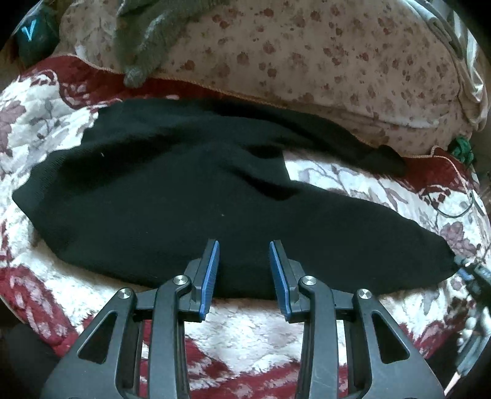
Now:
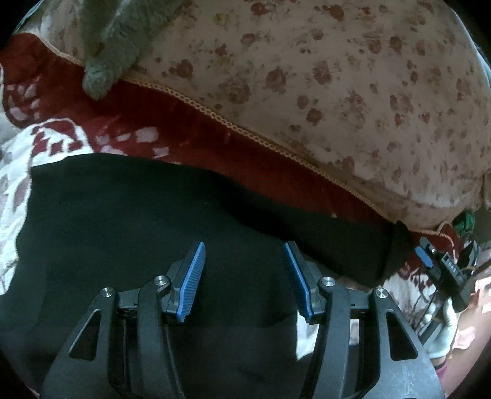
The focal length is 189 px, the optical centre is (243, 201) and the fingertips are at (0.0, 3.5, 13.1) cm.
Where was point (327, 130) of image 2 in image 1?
[284, 79]
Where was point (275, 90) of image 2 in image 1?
[243, 64]
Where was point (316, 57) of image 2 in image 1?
[263, 40]
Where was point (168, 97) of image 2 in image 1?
[181, 82]
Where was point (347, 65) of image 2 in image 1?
[284, 39]
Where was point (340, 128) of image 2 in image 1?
[292, 76]
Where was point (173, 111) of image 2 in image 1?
[185, 87]
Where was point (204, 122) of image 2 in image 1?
[205, 90]
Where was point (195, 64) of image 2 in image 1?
[195, 61]
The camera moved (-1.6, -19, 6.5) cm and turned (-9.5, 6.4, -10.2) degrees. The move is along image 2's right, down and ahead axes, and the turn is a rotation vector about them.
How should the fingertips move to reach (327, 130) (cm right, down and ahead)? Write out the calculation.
Same point in image 1: (284, 79)
Lens distortion: too large to triangulate
Depth ≈ 22.4 cm
Right of the camera ≈ 11.4 cm
Down from the camera ≈ -9.5 cm
From the fingertips = (right, down, depth) - fingertips = (11.4, -9.5, 22.4) - (0.0, 3.5, 13.1) = (11.4, -13.0, 9.3) cm
Between the fingers? no
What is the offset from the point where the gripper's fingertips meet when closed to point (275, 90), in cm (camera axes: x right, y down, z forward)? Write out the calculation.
Same point in image 1: (243, 64)
Lens distortion: too large to triangulate
Depth ≈ 19.7 cm
Right of the camera ≈ 3.8 cm
Down from the camera ≈ -13.4 cm
From the fingertips = (right, down, depth) - fingertips = (3.8, -13.4, 19.7) - (0.0, 3.5, 13.1) = (3.8, -16.9, 6.6) cm
Between the fingers? no
